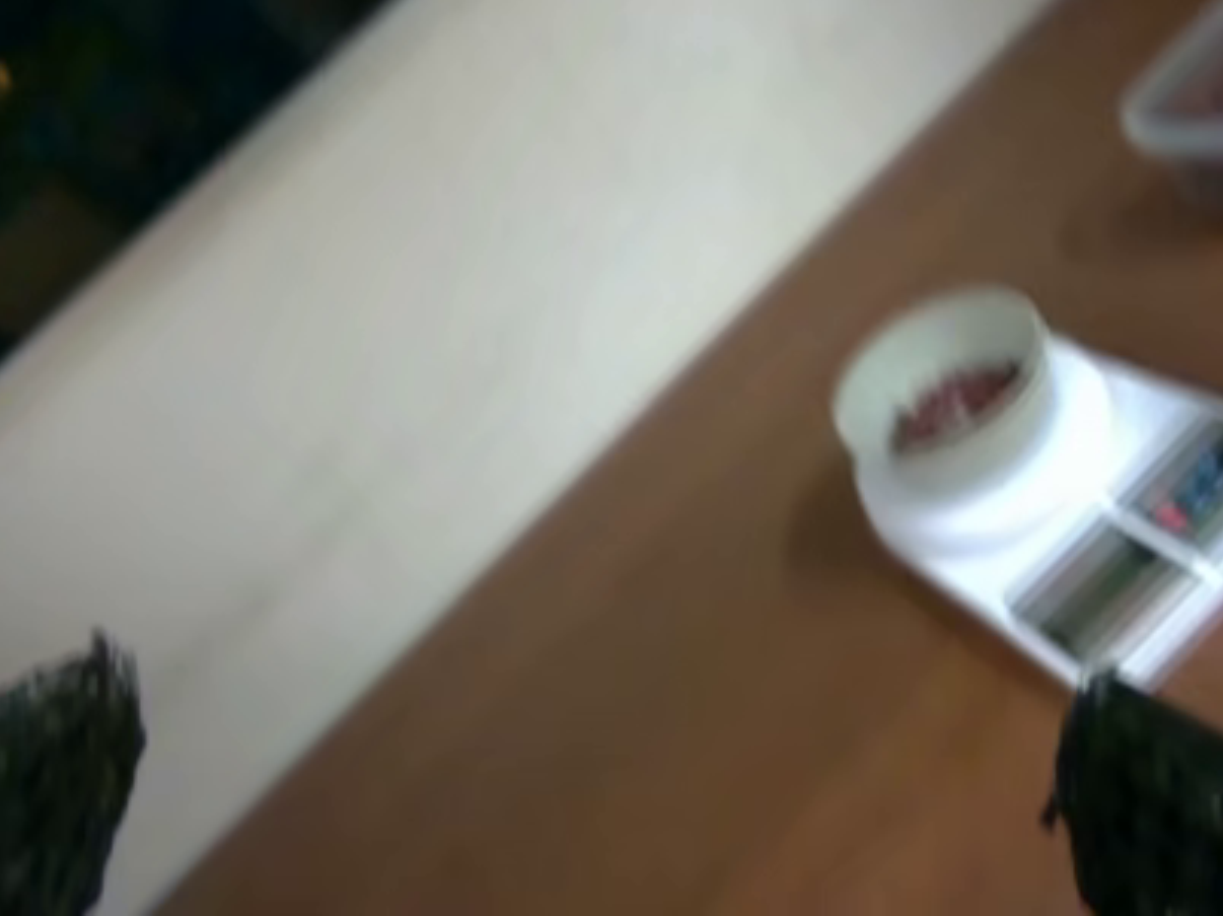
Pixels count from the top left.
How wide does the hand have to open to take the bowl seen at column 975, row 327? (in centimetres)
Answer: 11.6 cm
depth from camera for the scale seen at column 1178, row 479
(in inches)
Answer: 18.3 in
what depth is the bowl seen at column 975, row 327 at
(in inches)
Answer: 21.9 in
